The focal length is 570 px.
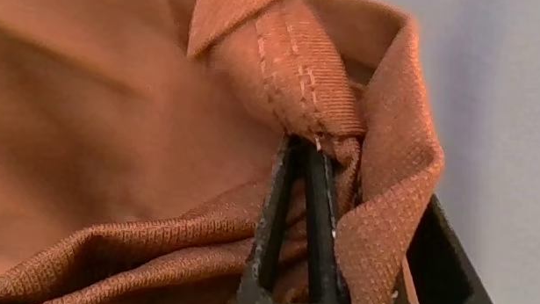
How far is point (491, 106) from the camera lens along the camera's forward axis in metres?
0.246

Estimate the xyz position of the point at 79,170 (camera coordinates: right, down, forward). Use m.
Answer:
(-0.067, 0.006, 0.203)

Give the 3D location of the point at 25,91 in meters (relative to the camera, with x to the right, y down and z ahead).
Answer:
(-0.087, -0.022, 0.203)

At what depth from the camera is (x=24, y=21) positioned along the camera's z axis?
7.88 inches

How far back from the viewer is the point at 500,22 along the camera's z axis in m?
0.255

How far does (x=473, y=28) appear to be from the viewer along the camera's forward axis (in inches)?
9.84

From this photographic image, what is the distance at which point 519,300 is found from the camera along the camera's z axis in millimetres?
241

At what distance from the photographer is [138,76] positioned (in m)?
0.198

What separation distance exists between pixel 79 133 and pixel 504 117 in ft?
0.586

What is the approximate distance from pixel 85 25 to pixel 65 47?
0.011 m

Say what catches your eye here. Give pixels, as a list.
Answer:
- garment (285, 60)

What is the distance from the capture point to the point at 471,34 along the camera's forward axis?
249 mm

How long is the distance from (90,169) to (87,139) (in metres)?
0.011

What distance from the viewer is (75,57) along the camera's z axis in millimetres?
202

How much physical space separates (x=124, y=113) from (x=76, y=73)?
2.3cm
